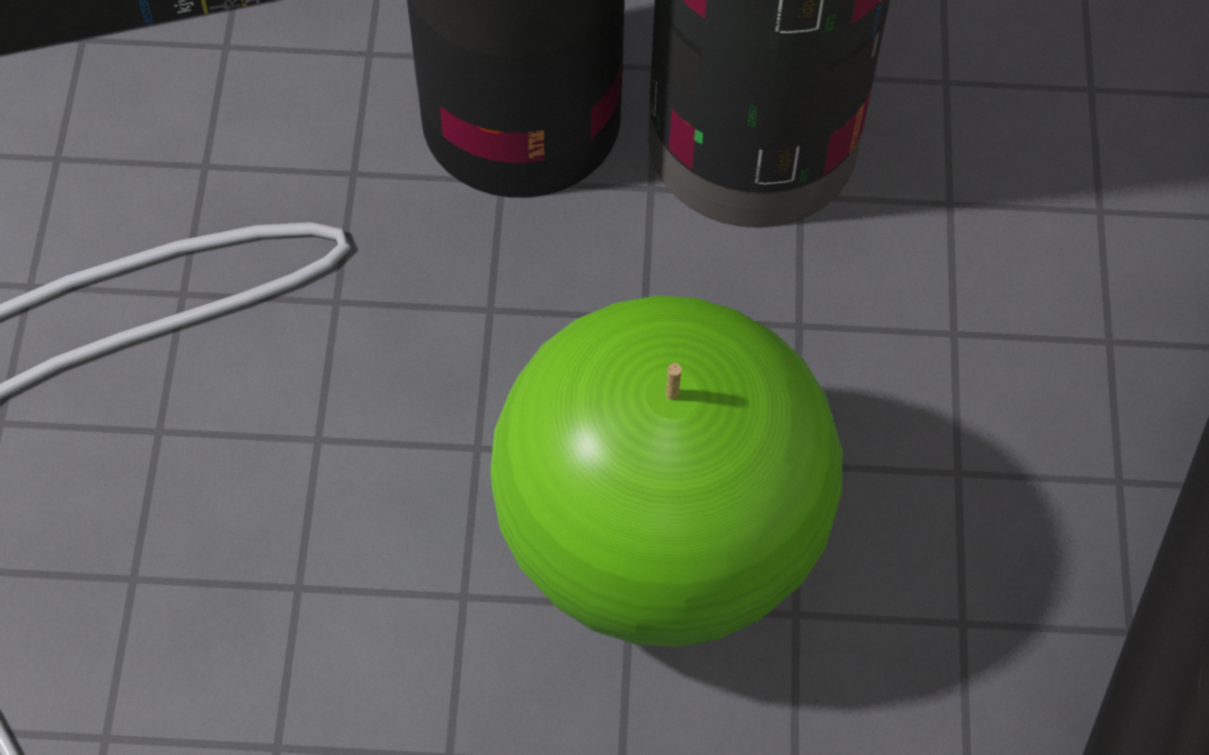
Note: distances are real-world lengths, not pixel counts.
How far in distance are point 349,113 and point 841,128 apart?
0.12m

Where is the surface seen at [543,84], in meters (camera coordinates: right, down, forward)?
(-0.013, -0.064, 0.454)

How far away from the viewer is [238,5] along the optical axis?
517mm

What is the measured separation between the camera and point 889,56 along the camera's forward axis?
514 mm

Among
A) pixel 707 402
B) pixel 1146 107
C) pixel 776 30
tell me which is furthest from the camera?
pixel 1146 107

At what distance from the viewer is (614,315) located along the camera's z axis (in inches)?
16.16

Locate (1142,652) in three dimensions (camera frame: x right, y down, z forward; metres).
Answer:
(0.108, 0.056, 0.417)

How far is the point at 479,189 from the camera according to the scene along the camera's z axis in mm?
493

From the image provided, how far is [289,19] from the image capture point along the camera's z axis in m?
0.52

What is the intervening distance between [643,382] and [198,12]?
7.34 inches

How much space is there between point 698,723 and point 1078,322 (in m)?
0.13

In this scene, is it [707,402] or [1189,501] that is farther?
[1189,501]

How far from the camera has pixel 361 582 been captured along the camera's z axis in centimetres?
44.6

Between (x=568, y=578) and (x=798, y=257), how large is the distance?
12.0cm

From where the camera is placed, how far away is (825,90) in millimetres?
445

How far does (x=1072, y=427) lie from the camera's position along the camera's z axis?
46.5cm

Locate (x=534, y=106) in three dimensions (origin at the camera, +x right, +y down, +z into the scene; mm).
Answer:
(-16, -60, 460)

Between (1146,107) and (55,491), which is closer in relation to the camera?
(55,491)

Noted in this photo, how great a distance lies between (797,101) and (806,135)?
1.4 cm

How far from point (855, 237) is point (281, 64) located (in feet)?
0.48

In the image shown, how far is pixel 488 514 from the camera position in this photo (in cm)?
45.3

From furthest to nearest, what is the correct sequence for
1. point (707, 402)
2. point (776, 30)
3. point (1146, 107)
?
point (1146, 107), point (776, 30), point (707, 402)
